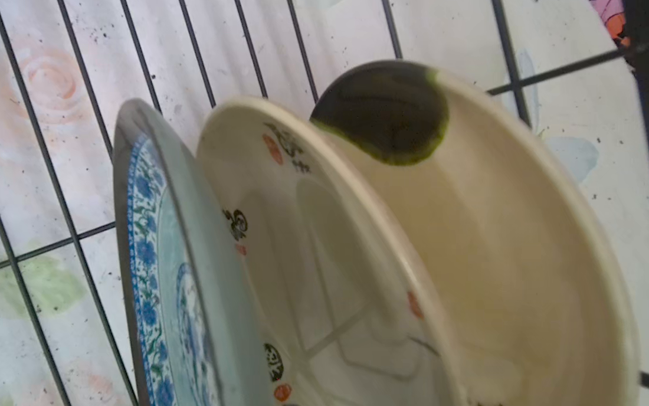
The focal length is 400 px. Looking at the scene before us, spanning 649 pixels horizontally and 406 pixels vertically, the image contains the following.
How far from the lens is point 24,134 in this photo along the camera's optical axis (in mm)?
169

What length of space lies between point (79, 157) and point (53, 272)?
5.4cm

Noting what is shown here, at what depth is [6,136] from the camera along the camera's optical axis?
0.166m

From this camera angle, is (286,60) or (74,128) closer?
(74,128)

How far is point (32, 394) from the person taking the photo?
6.86 inches

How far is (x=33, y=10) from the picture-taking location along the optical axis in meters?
0.169

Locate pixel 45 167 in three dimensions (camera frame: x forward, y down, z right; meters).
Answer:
(0.174, -0.016, -0.135)

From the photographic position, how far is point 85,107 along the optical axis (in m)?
0.180

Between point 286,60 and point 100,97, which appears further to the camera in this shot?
point 286,60

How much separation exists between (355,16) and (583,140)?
202 mm

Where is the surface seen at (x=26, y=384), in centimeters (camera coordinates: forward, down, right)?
(17.3, 8.3, -14.5)

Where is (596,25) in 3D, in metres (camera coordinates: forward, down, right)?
(0.333, -0.125, 0.200)

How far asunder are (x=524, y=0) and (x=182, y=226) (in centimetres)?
31.1

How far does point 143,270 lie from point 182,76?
9.6 cm

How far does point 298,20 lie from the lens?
8.91 inches

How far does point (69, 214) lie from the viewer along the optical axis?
0.178 meters

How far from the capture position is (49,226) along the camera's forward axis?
17.5 cm

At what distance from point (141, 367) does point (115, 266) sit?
0.049 m

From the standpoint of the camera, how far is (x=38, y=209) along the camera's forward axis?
173 millimetres

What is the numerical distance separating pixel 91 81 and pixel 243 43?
0.081 meters
